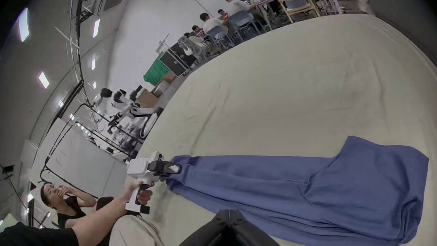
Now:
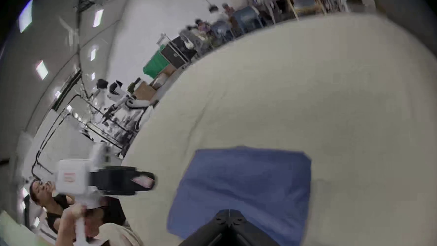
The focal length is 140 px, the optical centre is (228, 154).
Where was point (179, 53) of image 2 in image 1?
[179, 60]
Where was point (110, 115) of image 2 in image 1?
[115, 123]
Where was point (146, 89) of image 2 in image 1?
[148, 96]
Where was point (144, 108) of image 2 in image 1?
[148, 115]
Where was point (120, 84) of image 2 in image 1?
[124, 93]
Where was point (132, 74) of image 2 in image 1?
[133, 82]
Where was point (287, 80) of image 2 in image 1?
[276, 87]
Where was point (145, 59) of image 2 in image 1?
[145, 67]
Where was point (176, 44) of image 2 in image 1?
[175, 51]
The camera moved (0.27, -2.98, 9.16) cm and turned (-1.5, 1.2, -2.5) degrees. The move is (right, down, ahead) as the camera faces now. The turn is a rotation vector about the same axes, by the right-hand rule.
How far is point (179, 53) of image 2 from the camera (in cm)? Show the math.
Same point in image 1: (179, 60)
Lens distortion: too large to triangulate
Depth ≈ 403.8 cm
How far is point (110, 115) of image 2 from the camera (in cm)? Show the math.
Same point in image 1: (115, 123)
Lens distortion: too large to triangulate
Depth ≈ 175.9 cm
